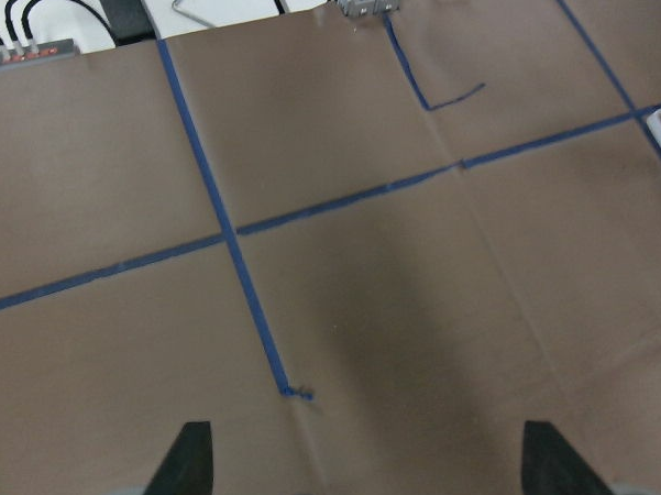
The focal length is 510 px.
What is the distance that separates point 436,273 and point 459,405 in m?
0.119

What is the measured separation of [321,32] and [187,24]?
13.4cm

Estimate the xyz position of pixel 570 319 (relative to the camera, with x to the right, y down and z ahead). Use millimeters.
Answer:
(224, 67, 476)

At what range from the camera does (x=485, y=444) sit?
1.456 ft

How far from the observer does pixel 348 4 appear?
0.528m

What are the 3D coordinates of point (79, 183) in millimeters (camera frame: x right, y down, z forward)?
(-227, -58, 462)

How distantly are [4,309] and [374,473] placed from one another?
342mm

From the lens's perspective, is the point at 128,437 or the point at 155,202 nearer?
the point at 128,437

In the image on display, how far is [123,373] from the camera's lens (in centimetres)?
43.0

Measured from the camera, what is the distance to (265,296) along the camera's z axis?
0.455 meters

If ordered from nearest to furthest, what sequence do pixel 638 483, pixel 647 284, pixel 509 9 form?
1. pixel 638 483
2. pixel 647 284
3. pixel 509 9

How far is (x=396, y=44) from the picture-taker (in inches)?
20.69

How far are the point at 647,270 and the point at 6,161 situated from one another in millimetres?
611

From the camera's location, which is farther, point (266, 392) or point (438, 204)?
point (438, 204)

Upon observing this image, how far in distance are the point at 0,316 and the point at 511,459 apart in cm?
45.5

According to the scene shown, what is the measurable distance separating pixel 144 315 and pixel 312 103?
0.830ft

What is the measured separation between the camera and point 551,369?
46.4cm

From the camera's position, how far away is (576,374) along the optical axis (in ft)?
1.525

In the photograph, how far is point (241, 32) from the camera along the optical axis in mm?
513

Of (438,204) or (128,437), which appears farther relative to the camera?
(438,204)

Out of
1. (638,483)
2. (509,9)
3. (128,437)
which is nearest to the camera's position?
(128,437)

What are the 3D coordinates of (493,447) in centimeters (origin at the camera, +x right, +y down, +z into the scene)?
(14.2, 17.4, 44.4)

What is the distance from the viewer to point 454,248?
18.93 inches
